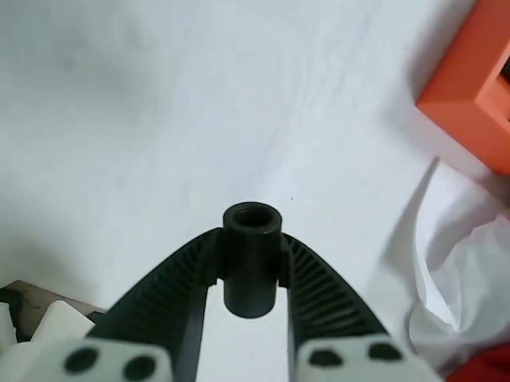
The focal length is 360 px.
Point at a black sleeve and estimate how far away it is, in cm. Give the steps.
Location: (253, 271)
Edge pixels: (252, 202), (252, 318)
Apparent span = 318 − 202 = 116 px
Actual span ≈ 4.4 cm
Distance = focal length × actual span ÷ apparent span = 360 × 4.4 ÷ 116 = 13.7 cm
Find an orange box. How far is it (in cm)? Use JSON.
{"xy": [470, 95], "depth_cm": 21.2}
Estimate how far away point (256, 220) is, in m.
0.138
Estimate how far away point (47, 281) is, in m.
0.202
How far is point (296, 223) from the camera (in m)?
0.241
